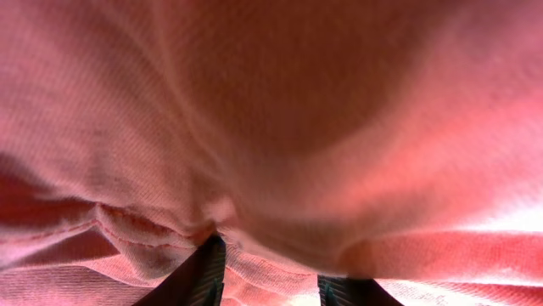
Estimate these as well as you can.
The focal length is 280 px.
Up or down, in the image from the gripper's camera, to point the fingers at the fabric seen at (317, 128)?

up

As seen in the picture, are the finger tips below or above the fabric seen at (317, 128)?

below

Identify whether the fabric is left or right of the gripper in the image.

right

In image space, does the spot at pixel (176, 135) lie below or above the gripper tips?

above

